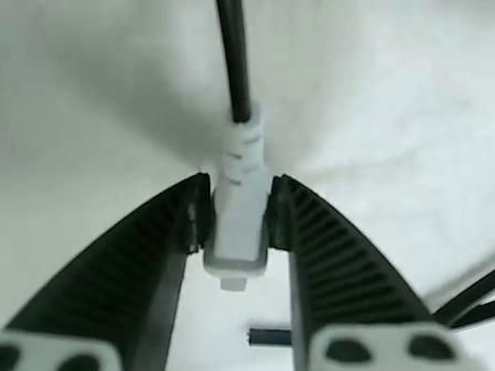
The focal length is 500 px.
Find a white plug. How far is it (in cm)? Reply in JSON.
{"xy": [237, 246], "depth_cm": 11.7}
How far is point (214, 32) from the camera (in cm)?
10.7
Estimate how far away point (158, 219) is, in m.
0.107
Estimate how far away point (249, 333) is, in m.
0.162
